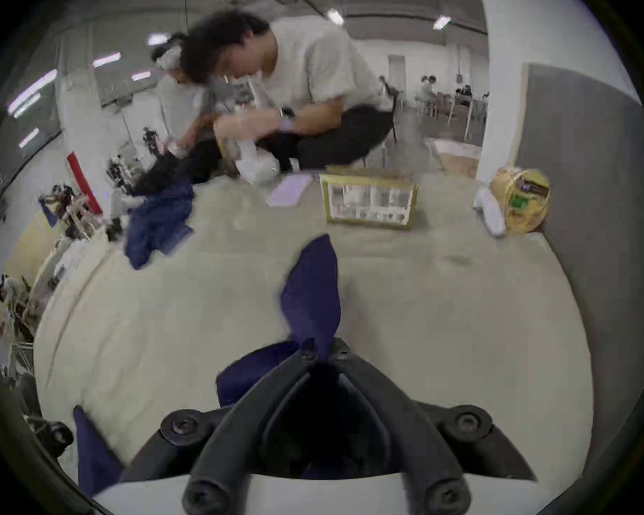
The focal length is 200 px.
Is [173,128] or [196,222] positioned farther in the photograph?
[173,128]

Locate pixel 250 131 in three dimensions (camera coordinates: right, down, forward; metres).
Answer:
(-0.185, -0.322, 0.431)

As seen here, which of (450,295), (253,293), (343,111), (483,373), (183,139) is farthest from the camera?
(183,139)

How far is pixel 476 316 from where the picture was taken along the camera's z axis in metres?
0.197

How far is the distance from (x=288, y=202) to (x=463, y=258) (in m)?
0.364

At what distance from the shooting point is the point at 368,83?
490mm

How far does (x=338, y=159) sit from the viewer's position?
59.9 cm

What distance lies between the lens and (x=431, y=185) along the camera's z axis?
1.352 ft

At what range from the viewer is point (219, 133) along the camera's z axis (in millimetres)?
422

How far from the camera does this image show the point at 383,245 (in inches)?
11.96

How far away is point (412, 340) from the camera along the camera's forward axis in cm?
19.9

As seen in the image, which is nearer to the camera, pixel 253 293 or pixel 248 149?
pixel 253 293

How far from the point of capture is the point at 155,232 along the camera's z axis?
1.296ft

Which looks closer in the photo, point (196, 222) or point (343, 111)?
point (196, 222)

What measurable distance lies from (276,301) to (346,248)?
0.435 feet

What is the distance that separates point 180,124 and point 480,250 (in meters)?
1.384

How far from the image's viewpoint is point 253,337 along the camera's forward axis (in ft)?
0.752

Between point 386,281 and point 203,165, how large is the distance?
3.440 ft

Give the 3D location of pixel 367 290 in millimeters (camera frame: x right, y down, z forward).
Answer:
(59, 43, 254)

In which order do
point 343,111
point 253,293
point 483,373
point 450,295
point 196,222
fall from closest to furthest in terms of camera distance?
point 483,373 < point 450,295 < point 253,293 < point 196,222 < point 343,111

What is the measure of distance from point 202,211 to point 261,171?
0.202 m

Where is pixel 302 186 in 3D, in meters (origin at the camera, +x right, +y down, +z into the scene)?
(-0.049, -0.175, 0.479)

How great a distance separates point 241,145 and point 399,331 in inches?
23.57
